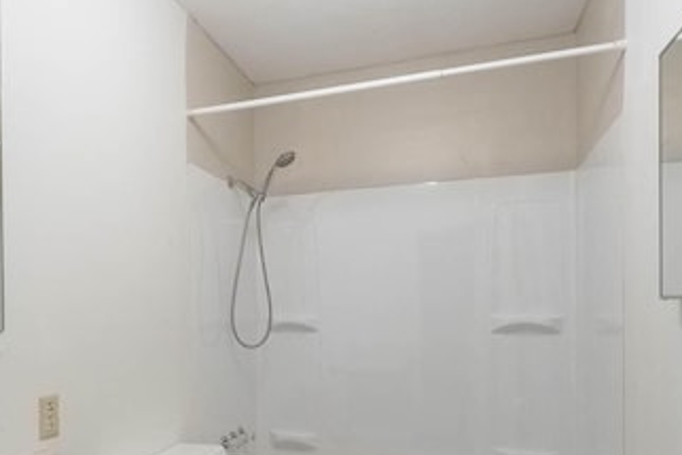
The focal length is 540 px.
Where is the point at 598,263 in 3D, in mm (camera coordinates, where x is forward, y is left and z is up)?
(2232, -951, -163)

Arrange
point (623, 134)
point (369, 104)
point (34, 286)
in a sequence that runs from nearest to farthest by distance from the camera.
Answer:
point (34, 286) < point (623, 134) < point (369, 104)

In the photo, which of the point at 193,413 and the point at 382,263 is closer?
the point at 193,413

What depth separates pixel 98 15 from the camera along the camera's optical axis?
1718 millimetres

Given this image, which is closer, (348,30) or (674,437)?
(674,437)

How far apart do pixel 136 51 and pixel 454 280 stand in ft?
5.63

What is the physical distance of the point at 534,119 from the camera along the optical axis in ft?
9.13

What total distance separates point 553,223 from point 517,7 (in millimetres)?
920

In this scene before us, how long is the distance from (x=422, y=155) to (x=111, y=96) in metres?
1.61

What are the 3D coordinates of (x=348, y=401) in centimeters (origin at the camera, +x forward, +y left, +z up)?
(271, -3, -91)

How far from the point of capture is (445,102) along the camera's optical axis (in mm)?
2878

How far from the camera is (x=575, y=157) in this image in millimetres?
2710

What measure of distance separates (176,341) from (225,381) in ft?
1.70

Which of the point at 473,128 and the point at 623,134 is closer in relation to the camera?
the point at 623,134

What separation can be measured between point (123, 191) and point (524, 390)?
1957 millimetres

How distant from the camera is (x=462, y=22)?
2609mm

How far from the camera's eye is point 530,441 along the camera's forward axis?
98.3 inches

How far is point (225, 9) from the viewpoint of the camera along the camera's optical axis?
7.62 ft

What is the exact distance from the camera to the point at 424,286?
2706 millimetres

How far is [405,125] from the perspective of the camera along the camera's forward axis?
292cm

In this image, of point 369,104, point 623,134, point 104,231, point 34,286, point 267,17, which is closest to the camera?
point 34,286

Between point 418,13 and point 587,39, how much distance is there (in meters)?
0.69

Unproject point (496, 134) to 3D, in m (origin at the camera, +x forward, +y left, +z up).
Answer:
(2.81, -0.70, 0.41)
